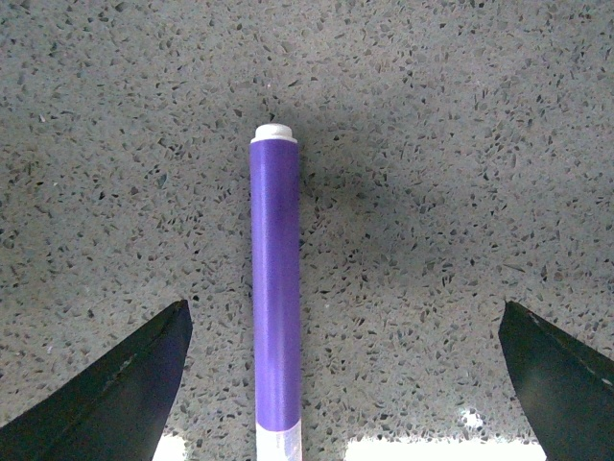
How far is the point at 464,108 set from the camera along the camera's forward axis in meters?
0.14

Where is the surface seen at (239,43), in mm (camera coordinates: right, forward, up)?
(-24, 133, 67)

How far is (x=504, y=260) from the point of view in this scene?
0.458ft

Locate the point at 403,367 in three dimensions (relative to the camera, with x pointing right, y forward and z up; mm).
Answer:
(35, 138, -47)

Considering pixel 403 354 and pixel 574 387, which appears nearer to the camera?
pixel 574 387

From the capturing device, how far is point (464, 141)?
13.8 cm

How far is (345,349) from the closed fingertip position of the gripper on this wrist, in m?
0.04

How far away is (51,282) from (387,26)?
14.8 centimetres

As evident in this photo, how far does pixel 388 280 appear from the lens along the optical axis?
13.8cm

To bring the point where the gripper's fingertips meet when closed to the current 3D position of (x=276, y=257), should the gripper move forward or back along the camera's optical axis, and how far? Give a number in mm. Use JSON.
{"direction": "forward", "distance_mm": 22}

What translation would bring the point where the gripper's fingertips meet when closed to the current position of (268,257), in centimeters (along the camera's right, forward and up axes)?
(-2.1, 2.2, 1.4)

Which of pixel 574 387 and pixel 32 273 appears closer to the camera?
pixel 574 387

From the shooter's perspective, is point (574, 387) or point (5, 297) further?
point (5, 297)

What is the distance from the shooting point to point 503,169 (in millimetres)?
139

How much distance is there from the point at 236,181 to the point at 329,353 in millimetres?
70

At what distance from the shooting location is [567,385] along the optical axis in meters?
0.08

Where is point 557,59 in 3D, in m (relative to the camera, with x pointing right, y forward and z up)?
(0.092, 0.139, 0.065)

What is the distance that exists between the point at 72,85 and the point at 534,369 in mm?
162

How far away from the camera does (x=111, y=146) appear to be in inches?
5.16

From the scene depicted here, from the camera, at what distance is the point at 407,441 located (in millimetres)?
139

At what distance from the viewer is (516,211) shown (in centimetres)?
13.9

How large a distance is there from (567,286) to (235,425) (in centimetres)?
13.2

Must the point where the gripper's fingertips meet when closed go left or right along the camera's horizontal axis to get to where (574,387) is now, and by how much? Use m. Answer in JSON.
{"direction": "right", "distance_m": 0.044}

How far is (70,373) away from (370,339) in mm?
106
